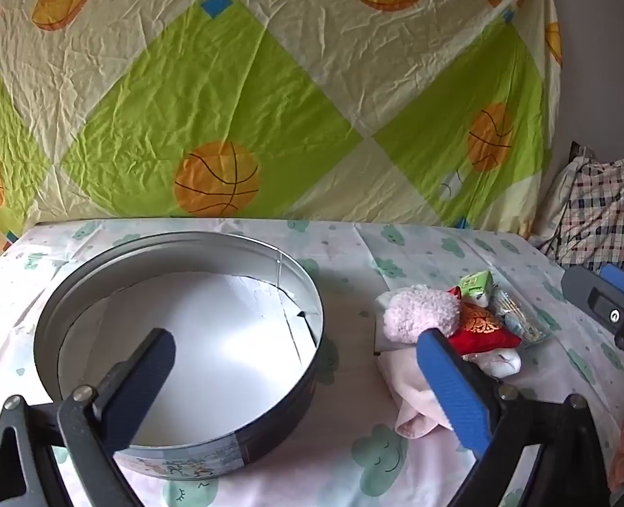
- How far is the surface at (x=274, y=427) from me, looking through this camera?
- The camera sees the surface at (x=274, y=427) at a depth of 6.5 in.
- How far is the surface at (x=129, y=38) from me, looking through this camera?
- The camera sees the surface at (x=129, y=38) at a depth of 11.3 in.
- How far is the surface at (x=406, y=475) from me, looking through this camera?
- The camera sees the surface at (x=406, y=475) at a depth of 6.7 in.
